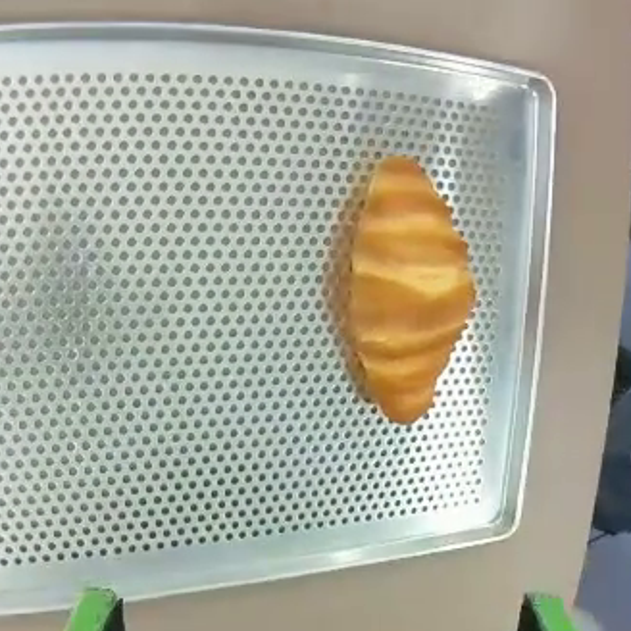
Between the golden croissant at pixel x=414, y=287 and the perforated metal tray at pixel x=89, y=220, the tinier object in reality is the golden croissant.
To place the perforated metal tray at pixel x=89, y=220 at the golden croissant at pixel x=414, y=287, the robot would have to move it horizontally to the right in the image.
